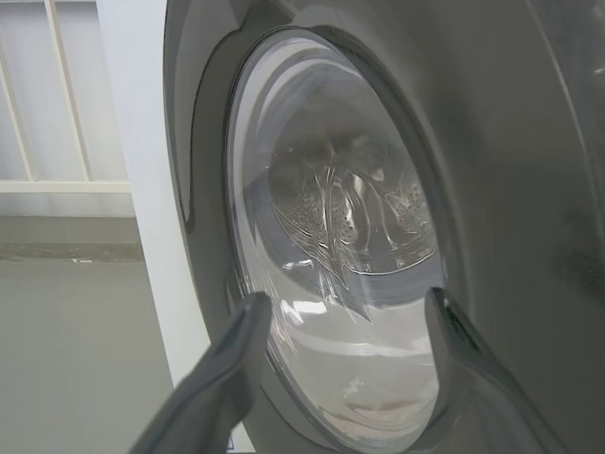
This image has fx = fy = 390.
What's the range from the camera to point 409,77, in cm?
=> 12 centimeters.
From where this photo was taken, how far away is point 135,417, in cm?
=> 73 centimeters.
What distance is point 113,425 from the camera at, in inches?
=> 28 inches.
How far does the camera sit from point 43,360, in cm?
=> 89 centimeters.
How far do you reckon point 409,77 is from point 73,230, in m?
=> 1.48 meters.
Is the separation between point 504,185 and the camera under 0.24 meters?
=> Yes.
